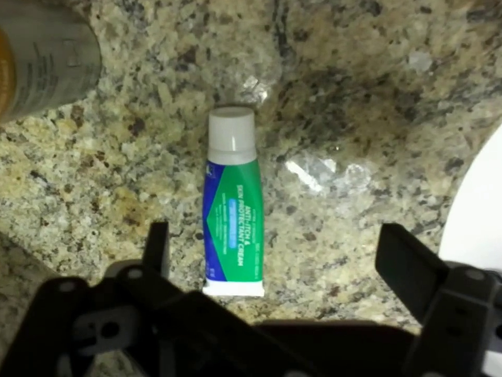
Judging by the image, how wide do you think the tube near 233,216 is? 3.1 cm wide.
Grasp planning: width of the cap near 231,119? Just about 2.2 cm.
